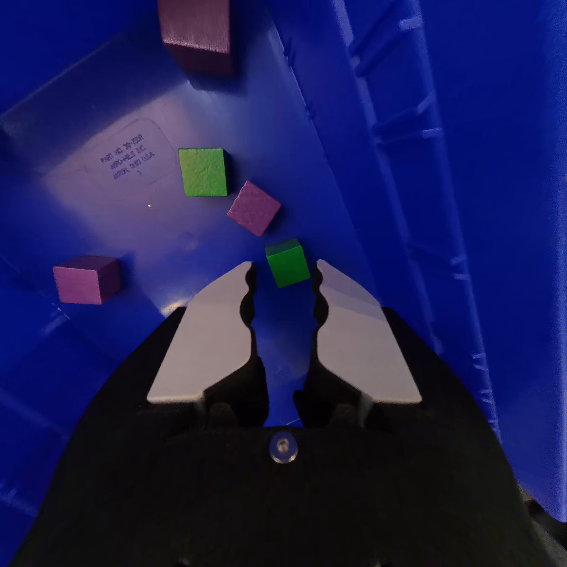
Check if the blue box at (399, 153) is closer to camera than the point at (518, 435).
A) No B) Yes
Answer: B)
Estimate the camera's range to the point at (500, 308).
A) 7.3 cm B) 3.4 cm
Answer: A)
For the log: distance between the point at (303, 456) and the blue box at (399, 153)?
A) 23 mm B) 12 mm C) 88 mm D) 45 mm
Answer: C)
